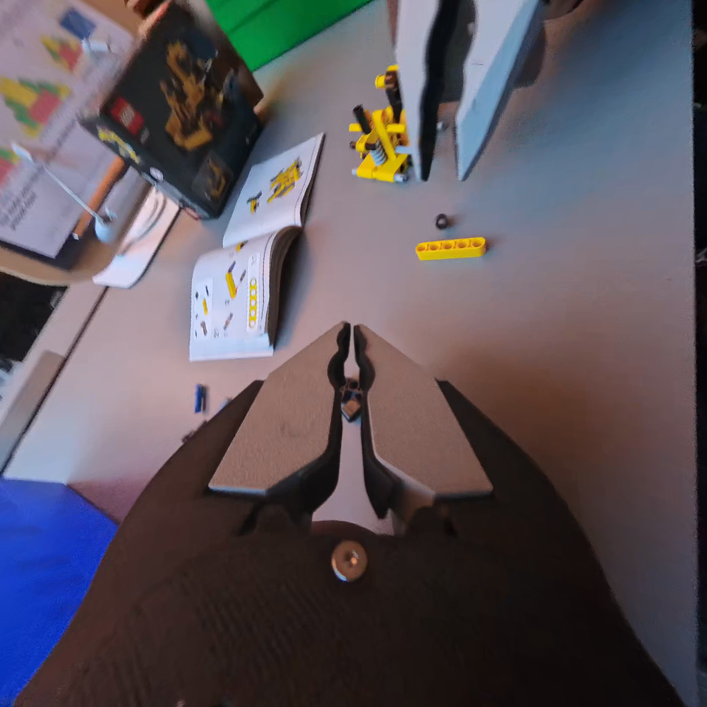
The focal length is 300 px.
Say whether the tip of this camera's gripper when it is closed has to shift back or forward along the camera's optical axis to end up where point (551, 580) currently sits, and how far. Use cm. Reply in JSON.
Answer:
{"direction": "back", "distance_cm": 10.2}

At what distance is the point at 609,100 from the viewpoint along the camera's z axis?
0.542 ft

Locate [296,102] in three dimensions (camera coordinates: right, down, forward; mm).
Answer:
(-68, -302, 356)

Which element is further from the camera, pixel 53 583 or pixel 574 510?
pixel 53 583

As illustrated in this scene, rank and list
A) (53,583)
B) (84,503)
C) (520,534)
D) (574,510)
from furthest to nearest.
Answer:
(84,503) → (53,583) → (574,510) → (520,534)

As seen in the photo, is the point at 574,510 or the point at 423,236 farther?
the point at 423,236

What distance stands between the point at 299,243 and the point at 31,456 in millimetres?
399

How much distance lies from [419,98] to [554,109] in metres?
0.093

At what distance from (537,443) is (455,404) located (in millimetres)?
66

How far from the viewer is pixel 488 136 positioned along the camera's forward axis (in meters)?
0.146

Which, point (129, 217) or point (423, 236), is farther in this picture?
point (129, 217)

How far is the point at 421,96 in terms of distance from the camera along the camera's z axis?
0.505 ft

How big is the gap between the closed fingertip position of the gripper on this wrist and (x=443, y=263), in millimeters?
72

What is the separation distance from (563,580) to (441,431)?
0.035 meters

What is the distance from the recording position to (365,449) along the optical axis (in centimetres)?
7.4

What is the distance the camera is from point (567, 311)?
5.42 inches

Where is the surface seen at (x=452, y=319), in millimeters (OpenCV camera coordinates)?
(54, -19, 163)

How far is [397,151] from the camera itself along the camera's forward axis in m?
0.216

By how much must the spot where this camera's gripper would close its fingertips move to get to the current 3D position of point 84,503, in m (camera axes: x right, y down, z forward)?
(-0.225, 0.141, 0.096)

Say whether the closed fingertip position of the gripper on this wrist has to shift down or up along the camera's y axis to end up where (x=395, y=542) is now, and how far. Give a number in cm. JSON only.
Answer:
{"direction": "down", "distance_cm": 4.8}

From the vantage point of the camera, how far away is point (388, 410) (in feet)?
0.278

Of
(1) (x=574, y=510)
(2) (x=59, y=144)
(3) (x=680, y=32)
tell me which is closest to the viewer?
(1) (x=574, y=510)

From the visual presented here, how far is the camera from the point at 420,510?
60mm

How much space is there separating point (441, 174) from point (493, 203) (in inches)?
1.94

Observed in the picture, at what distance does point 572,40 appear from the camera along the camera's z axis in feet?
0.632

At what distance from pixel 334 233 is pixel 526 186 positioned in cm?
13.2

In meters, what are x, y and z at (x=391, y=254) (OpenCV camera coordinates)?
(0.026, -0.066, 0.200)
